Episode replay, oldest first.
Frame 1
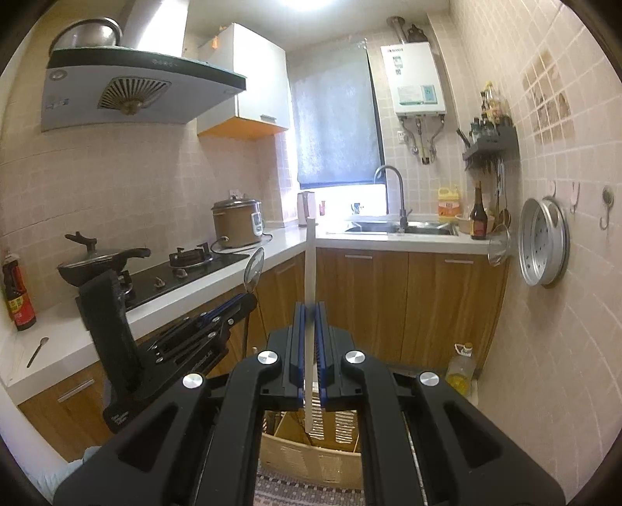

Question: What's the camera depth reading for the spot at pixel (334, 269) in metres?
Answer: 1.276

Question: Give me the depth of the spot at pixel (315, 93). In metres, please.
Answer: 1.581

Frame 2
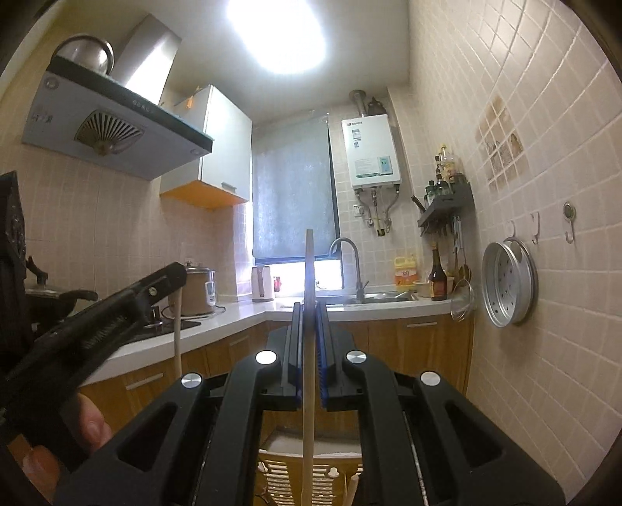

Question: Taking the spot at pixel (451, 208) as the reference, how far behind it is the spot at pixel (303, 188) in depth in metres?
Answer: 0.914

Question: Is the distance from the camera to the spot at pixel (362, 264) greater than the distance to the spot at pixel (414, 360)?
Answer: yes

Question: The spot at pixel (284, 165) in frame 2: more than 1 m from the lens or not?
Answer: yes

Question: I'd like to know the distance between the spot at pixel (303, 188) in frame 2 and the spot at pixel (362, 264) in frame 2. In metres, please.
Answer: 0.720

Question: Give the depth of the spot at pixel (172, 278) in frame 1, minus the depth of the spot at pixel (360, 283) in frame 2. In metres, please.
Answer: -0.662

